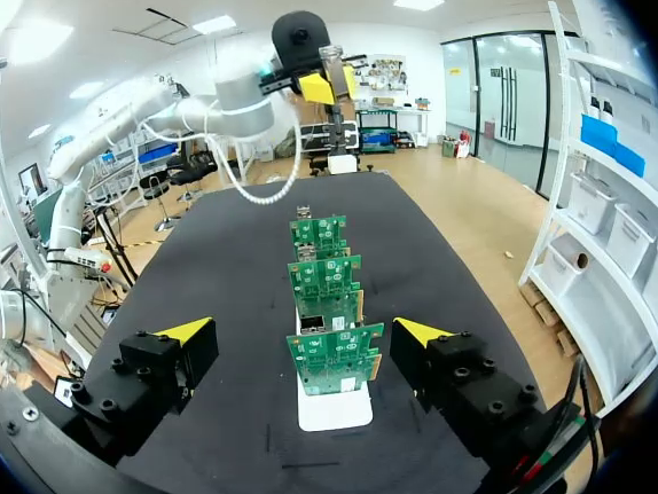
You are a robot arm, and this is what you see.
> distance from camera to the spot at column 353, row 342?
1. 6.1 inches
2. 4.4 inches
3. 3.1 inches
1
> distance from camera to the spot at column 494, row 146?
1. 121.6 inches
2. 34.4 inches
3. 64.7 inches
1
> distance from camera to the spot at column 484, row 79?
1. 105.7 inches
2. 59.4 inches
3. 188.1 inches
1
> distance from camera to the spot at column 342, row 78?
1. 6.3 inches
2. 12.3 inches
1
